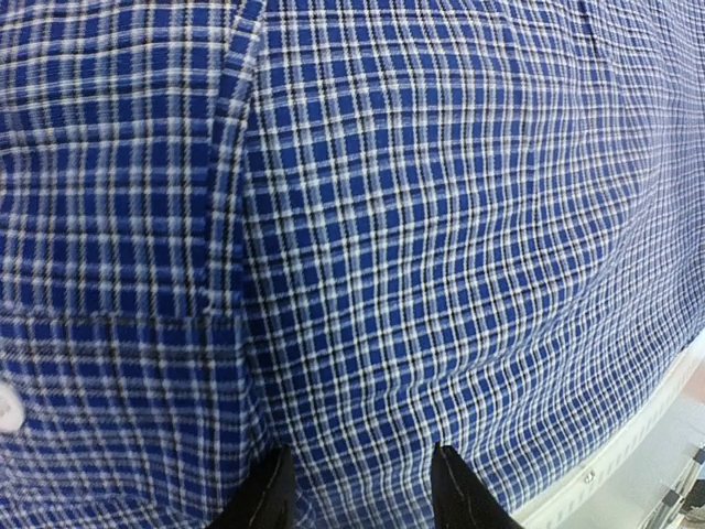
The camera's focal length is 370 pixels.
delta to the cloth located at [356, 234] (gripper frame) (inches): left: 0.1, then up: 2.3, then forward: 0.7
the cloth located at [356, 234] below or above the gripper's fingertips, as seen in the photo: above
